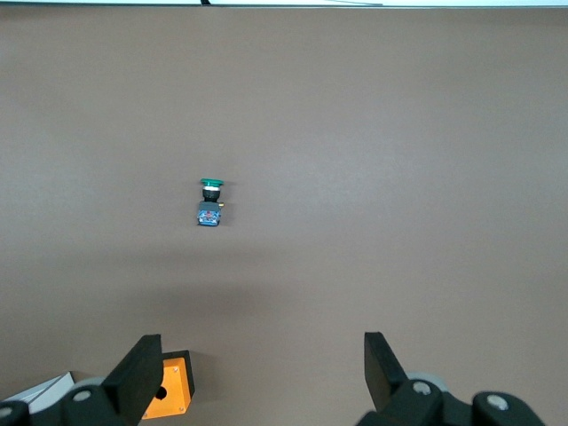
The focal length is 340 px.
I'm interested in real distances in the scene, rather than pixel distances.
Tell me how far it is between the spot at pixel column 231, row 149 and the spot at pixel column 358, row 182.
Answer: 23 cm
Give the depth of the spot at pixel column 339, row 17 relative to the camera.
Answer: 59 cm
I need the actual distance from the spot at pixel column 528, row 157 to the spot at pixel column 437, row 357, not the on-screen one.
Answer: 39 cm
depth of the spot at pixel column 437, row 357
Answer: 62 cm
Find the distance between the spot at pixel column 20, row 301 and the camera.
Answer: 60 cm
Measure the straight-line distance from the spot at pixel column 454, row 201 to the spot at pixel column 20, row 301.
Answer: 79 cm
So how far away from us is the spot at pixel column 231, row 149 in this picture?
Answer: 60 cm
